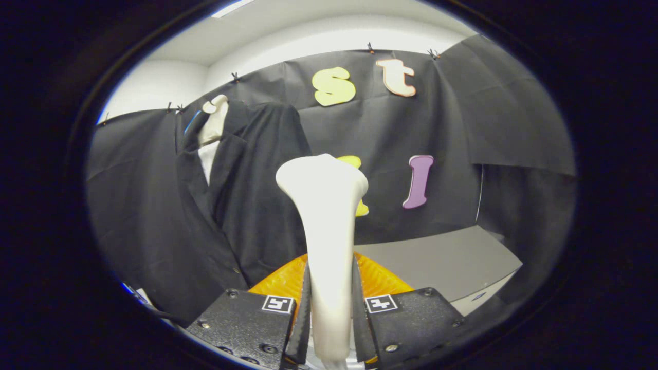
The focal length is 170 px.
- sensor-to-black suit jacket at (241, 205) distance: 11.5 inches
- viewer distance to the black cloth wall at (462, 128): 22.4 inches
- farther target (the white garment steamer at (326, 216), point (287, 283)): the white garment steamer at (326, 216)
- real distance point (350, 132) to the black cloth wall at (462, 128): 22.0 inches
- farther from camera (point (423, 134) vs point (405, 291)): point (423, 134)
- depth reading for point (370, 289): 3.3 inches
